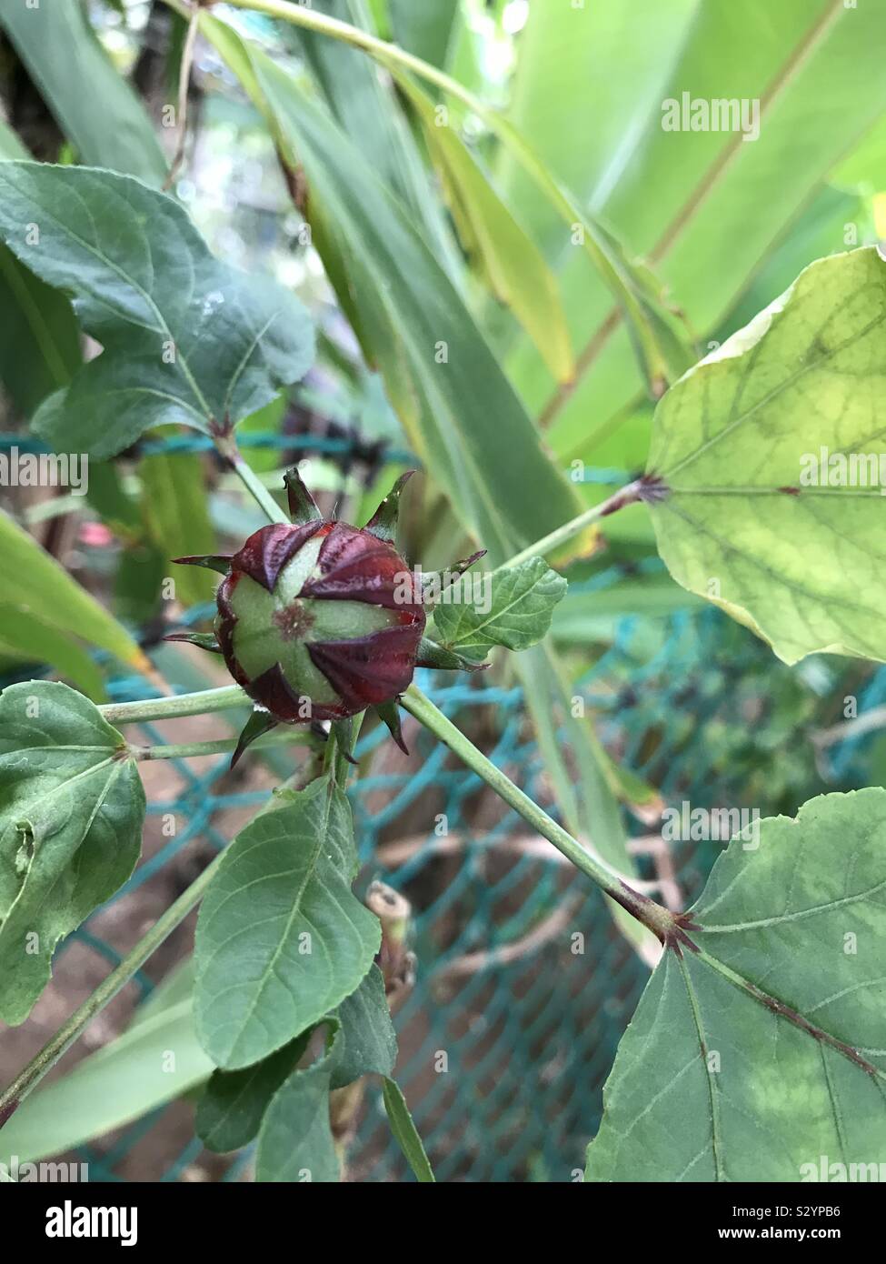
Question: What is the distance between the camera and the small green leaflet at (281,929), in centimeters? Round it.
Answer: Somewhere near 17cm.

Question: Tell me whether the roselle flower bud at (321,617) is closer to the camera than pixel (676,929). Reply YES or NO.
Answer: YES

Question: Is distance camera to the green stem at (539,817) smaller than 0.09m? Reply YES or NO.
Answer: NO

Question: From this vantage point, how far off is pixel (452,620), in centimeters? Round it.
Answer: 18cm, roughly.

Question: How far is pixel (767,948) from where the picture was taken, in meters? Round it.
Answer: 0.19m or so.

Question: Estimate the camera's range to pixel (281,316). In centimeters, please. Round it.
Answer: Roughly 24cm.

